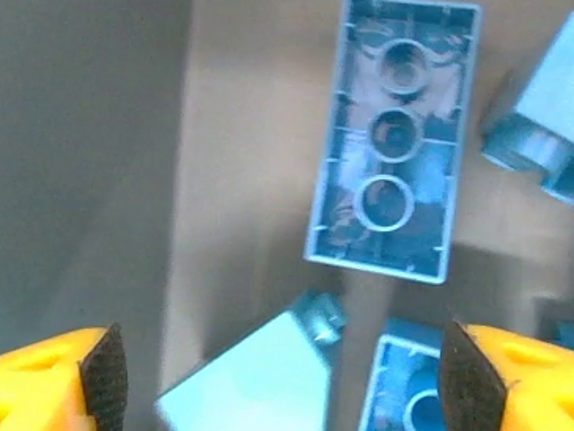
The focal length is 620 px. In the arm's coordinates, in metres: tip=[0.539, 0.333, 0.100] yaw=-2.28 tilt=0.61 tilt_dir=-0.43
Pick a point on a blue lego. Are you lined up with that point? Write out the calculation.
Blue lego: pixel (384, 202)
Where the gripper would land if lowered vertically: (326, 299)
Offset right in the image ≈ 0.015 m
Offset up in the image ≈ 0.023 m
Image right, in the arm's axes = (cos(yaw), sin(yaw)) = (cos(-2.28), sin(-2.28)) = (-0.651, -0.759)
Image up, in the arm's axes = (-sin(yaw), cos(yaw)) = (0.759, -0.651)
Move = offset right × image right + offset up × image up = 0.015 × (-0.651, -0.759) + 0.023 × (0.759, -0.651) = (0.008, -0.026) m
Target = tip + move = (0.539, 0.333) + (0.008, -0.026) = (0.547, 0.307) m
Length of the move = √(0.008² + (-0.026)²) = 0.027 m
Lined up (within 0.02 m)? 0.027 ≥ 0.02, so no
